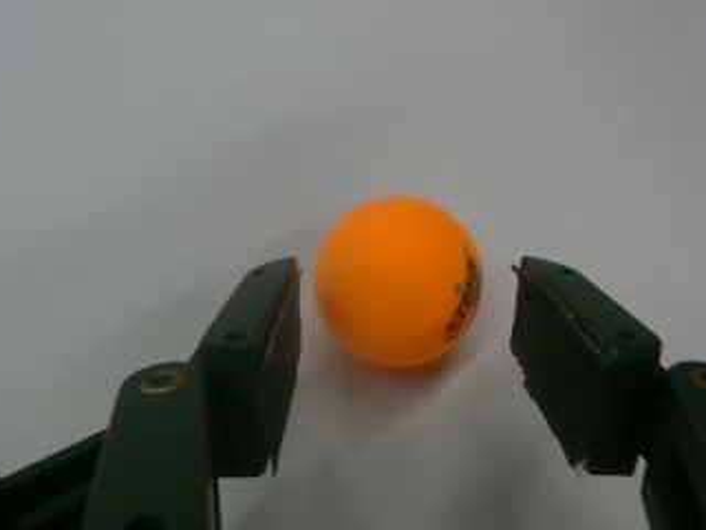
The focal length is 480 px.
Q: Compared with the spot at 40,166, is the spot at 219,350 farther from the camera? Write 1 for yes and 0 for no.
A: 0
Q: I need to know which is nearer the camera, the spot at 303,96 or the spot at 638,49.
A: spot at 303,96
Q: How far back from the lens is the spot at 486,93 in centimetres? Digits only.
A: 18.1
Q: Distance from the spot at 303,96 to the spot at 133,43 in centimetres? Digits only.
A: 6.9
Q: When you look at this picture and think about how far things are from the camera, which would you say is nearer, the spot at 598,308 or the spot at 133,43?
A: spot at 598,308
